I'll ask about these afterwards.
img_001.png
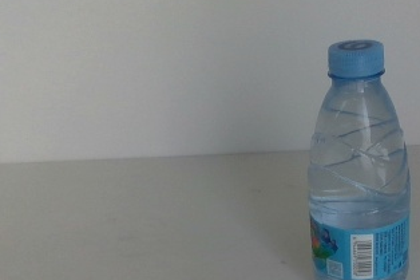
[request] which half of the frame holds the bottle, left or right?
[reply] Right.
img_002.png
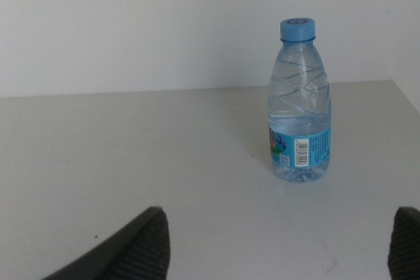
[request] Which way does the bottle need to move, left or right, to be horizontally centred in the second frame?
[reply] Left.
